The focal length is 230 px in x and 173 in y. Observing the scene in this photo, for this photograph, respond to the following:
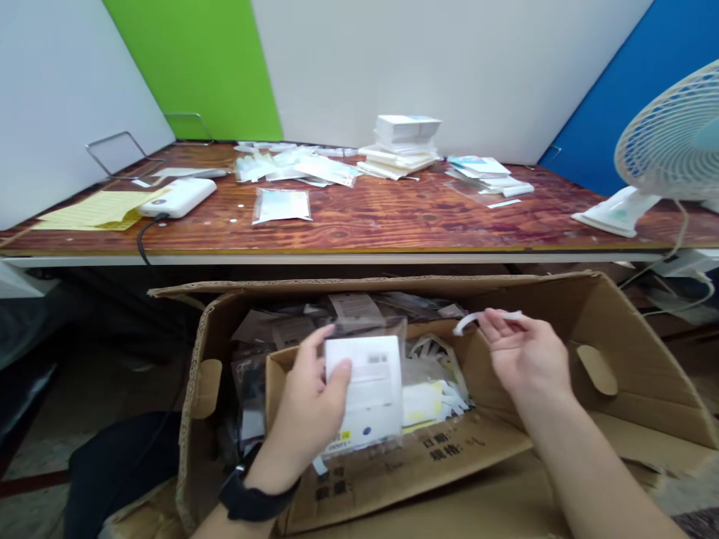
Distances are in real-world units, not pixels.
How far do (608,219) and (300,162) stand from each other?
0.669m

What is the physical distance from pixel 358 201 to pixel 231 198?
0.254 metres

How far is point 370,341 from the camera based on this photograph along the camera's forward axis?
0.269m

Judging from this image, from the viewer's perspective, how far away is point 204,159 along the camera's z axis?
24.43 inches

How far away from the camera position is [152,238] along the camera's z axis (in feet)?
1.227

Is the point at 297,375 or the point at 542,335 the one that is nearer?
the point at 297,375

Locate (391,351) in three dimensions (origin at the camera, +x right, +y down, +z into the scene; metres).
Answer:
(0.038, 0.126, 0.272)

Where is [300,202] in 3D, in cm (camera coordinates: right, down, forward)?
(-11.7, -17.5, 46.7)

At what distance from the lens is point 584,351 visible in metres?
0.368

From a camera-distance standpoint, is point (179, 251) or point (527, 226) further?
point (527, 226)

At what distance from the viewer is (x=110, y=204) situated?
1.303ft

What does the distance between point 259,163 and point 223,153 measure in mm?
183

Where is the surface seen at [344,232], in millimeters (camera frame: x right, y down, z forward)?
(-25, -84, 401)

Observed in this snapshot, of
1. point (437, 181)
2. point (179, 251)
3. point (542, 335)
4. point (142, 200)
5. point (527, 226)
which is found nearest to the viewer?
point (542, 335)

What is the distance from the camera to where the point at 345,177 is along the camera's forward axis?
552 mm

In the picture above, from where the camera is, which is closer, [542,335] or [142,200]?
[542,335]

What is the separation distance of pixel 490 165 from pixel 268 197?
0.565 m

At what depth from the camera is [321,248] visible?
370 millimetres

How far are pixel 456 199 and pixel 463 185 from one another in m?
0.104

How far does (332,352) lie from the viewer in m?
0.250

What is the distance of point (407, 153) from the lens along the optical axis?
1.925 ft

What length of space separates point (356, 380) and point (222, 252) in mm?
297

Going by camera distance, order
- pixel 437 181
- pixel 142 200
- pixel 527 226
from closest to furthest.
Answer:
1. pixel 142 200
2. pixel 527 226
3. pixel 437 181
